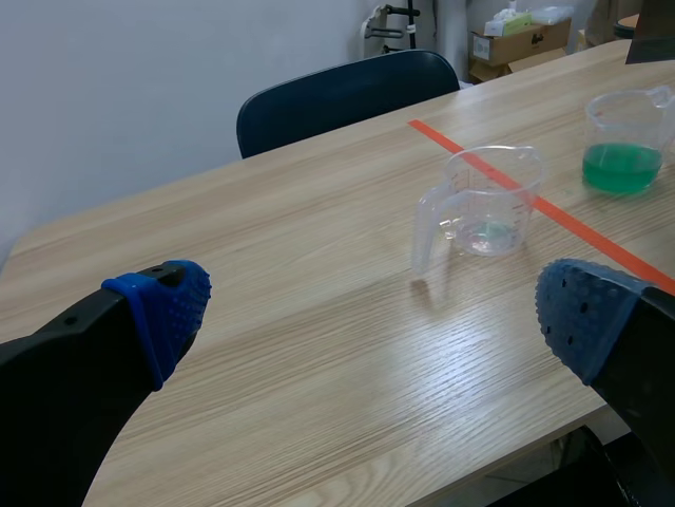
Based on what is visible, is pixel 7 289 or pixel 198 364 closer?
pixel 198 364

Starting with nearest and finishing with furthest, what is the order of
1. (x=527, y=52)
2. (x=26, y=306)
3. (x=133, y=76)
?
(x=26, y=306), (x=133, y=76), (x=527, y=52)

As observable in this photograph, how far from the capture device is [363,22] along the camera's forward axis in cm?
219.1

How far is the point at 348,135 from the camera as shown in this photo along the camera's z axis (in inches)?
27.85

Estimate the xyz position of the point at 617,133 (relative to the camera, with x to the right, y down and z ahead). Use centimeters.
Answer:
(28.7, -13.3, 42.5)

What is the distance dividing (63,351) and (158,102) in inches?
38.33

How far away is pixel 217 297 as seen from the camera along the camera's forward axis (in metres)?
0.45

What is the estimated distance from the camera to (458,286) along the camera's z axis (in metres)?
0.40

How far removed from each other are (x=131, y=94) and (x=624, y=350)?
3.137 ft

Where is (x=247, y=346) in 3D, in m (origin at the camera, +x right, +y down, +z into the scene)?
(-0.089, 0.081, 0.393)

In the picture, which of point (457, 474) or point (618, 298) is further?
point (457, 474)

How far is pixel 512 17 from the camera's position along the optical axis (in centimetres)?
216.4

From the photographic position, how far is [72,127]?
0.71 meters

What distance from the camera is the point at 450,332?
0.36m

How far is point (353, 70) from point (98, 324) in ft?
2.61

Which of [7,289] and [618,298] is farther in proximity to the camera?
[7,289]

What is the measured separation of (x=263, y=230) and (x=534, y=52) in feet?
7.75

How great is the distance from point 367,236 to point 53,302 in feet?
1.27

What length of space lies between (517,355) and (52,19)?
0.85 metres

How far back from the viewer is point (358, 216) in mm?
524

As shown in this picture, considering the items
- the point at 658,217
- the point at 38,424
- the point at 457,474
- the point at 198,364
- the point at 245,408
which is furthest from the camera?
the point at 658,217

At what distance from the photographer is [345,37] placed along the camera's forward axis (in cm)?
203.9

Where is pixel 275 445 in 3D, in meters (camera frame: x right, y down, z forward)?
(-0.050, 0.140, 0.315)
